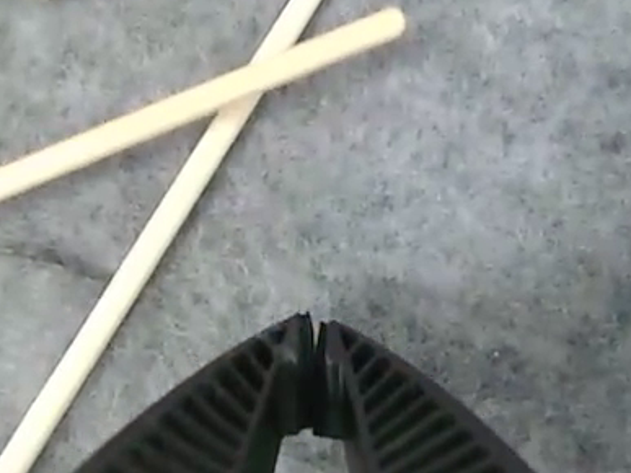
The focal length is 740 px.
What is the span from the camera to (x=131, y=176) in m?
0.15

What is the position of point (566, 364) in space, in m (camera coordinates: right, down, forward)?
(0.049, 0.025, 0.144)

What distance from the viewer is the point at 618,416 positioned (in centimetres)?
14.1

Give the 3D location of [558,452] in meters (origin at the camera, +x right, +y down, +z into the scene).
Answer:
(0.046, 0.041, 0.141)

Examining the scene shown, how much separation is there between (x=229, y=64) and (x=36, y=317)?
64 millimetres

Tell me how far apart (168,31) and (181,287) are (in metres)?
0.06

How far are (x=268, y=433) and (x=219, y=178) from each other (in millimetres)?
61

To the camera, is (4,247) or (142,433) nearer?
(142,433)

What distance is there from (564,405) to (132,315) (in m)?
0.09

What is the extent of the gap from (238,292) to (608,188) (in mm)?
78

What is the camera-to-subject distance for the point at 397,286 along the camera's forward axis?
148 millimetres

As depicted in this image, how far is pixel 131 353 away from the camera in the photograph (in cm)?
14.7

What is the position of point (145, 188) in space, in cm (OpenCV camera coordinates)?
(-3.5, -1.0, 15.3)

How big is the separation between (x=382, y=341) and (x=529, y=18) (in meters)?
0.08

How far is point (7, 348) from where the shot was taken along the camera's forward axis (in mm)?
148

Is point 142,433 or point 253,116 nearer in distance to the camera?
point 142,433

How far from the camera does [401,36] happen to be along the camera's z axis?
15.7 centimetres

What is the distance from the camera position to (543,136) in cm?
15.2

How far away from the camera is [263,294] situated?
14.8cm

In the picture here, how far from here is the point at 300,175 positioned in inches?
6.00
